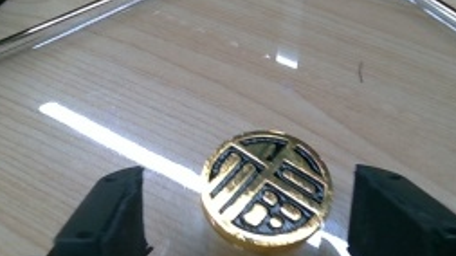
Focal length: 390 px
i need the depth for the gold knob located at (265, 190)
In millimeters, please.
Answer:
approximately 100 mm
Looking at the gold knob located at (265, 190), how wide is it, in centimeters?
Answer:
approximately 2.8 cm
